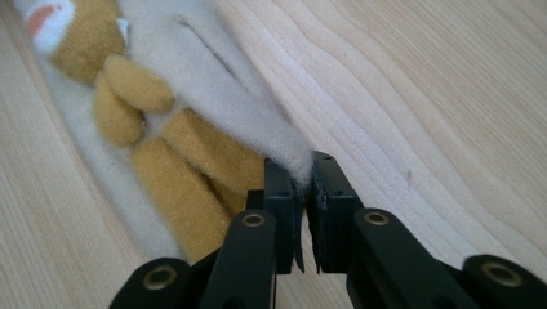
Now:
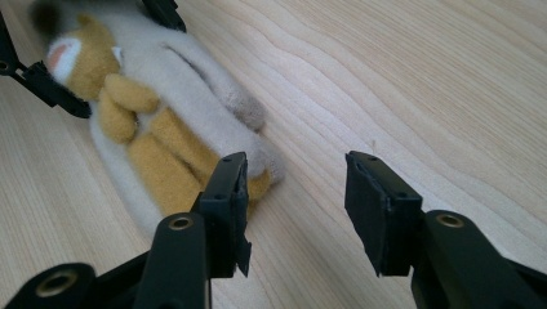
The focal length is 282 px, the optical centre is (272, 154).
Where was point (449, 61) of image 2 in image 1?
[500, 87]
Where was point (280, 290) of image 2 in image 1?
out of view
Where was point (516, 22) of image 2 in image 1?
out of view
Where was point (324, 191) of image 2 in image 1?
hidden
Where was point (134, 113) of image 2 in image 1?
[141, 113]
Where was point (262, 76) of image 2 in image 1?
[290, 75]
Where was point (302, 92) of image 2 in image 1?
[335, 101]
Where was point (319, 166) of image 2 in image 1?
hidden
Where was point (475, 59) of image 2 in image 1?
[528, 90]
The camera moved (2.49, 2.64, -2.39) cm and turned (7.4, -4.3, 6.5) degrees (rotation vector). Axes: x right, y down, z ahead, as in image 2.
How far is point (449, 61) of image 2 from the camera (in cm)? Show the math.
Match in image 1: (500, 87)
Lens distortion: small
Corrected for the turn = (500, 87) rotated by (-7.4, 4.3, -6.5) degrees = (522, 94)
Disparity in x = 522 - 449 = 73 px
Pixels from centre = 522 - 272 = 250 px
Depth = (focal length × move right - pixels from centre × move ahead) / disparity = (282 × 2.49 - 250 × (-2.39)) / 73 = (702.18 - (-597.5)) / 73 = 1299.68 / 73 = 17.8 cm
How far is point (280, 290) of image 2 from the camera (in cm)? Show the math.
Match in image 1: out of view, so can't triangulate
Depth by eye ≈ 13.6 cm
